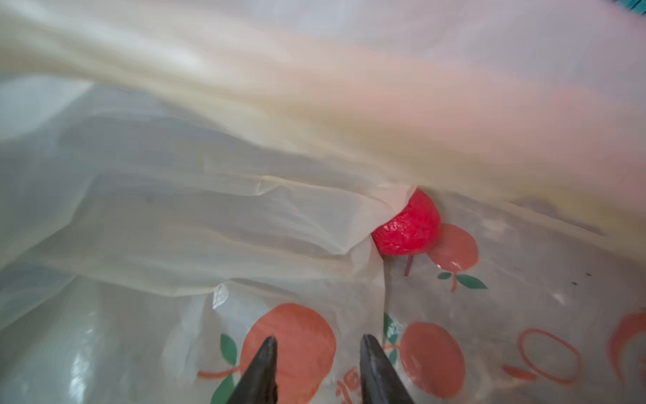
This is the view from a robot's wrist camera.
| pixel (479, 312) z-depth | 0.19 m |
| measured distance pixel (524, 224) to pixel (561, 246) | 0.03 m |
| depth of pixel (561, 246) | 0.20 m |
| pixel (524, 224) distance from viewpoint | 0.22 m |
